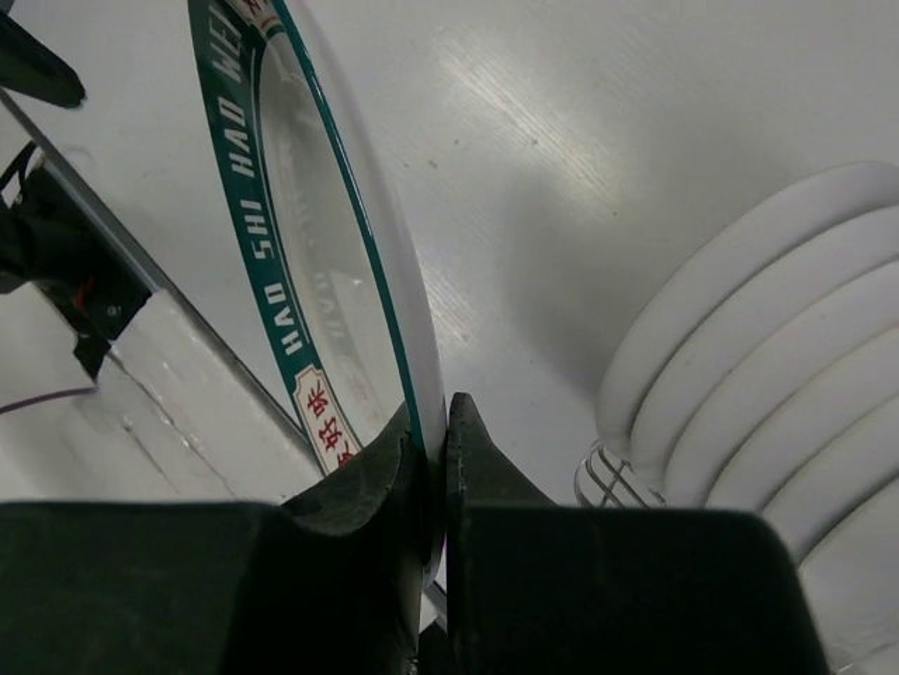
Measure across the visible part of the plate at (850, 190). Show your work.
True span ≈ 15.8 cm
Edges: (596, 417), (867, 162)
Span in pixels = √((867 − 596)² + (417 − 162)²) = 372 px
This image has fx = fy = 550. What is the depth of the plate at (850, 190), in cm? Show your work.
Distance from the camera = focal length × true span / span in pixels = 550 × 15.8 / 372 = 23.4 cm
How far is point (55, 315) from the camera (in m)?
0.599
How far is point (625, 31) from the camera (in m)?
0.391
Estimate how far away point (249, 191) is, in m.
0.229
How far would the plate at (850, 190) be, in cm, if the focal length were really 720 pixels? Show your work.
Distance from the camera = focal length × true span / span in pixels = 720 × 15.8 / 372 = 30.6 cm
